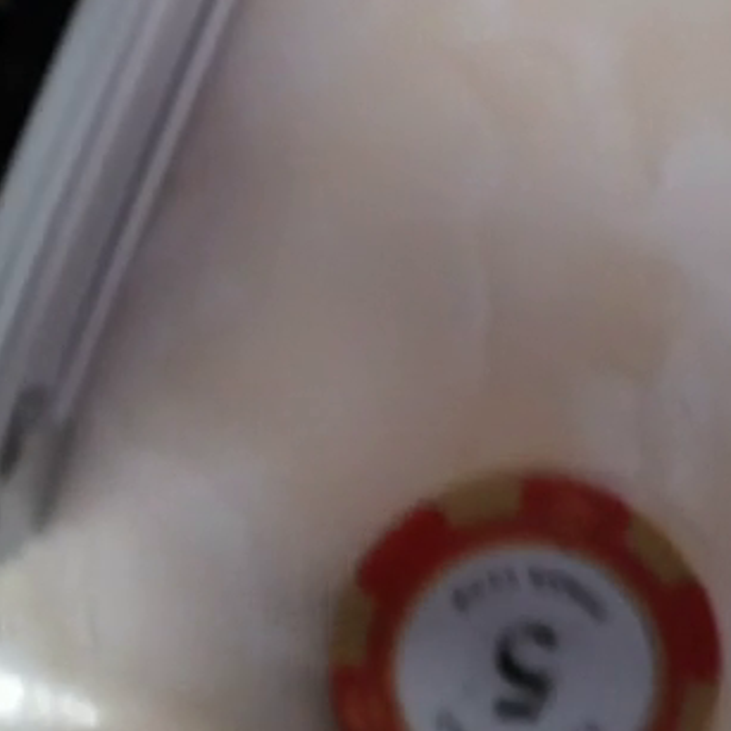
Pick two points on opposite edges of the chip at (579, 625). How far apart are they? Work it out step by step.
Actual size: about 3.9 cm
Edges: (334, 625), (715, 625)
Size in the image = 715 - 334 = 381 px
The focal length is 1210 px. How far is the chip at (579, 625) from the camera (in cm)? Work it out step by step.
Distance from the camera = focal length * actual size / size in the image = 1210 * 3.9 / 381 = 12.4 cm
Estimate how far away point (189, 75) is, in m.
0.122
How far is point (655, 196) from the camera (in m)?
0.124
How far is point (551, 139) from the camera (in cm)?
12.5
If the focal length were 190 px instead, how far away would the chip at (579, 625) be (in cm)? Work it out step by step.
Distance from the camera = focal length * actual size / size in the image = 190 * 3.9 / 381 = 1.9 cm
